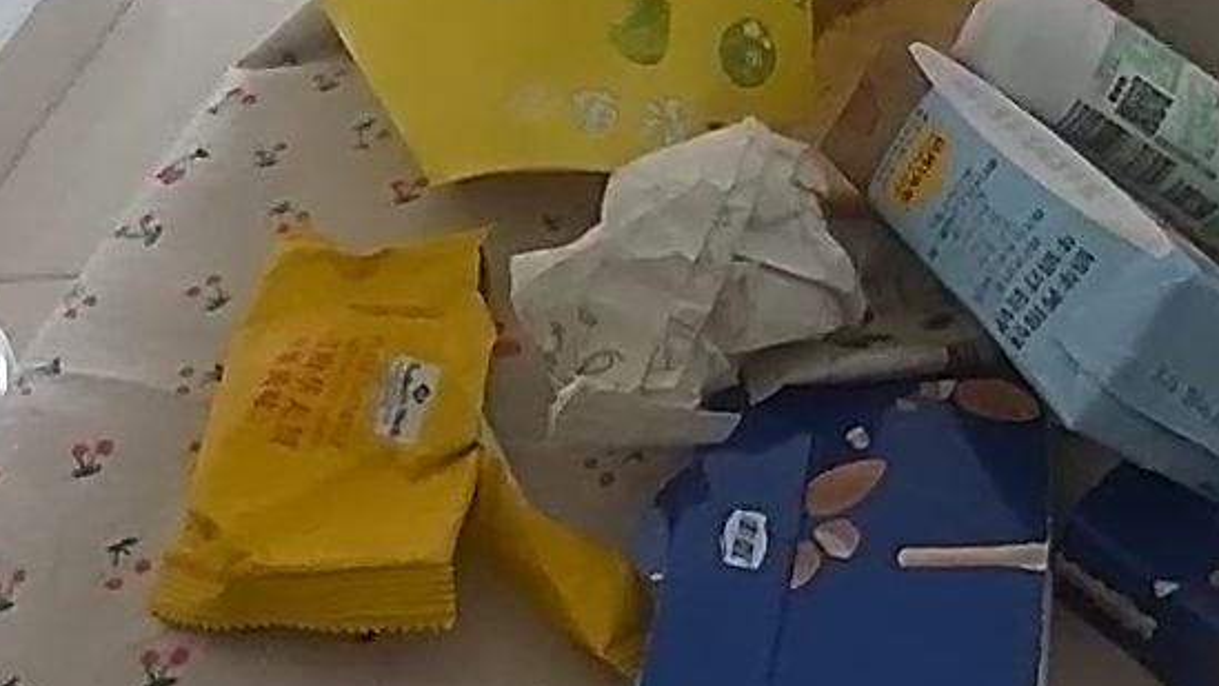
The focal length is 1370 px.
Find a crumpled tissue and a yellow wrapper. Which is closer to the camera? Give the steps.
Crumpled tissue: pixel (687, 287), depth: about 25.3 cm
Yellow wrapper: pixel (343, 442), depth: about 28.5 cm
Compare the depths: 25.3 < 28.5
Closer: crumpled tissue
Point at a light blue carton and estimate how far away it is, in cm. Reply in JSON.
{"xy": [1086, 287], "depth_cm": 22.1}
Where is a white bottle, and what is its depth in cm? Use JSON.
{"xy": [1175, 109], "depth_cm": 27.6}
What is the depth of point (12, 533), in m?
0.30
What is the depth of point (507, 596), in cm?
27.5
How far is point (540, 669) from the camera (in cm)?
26.3
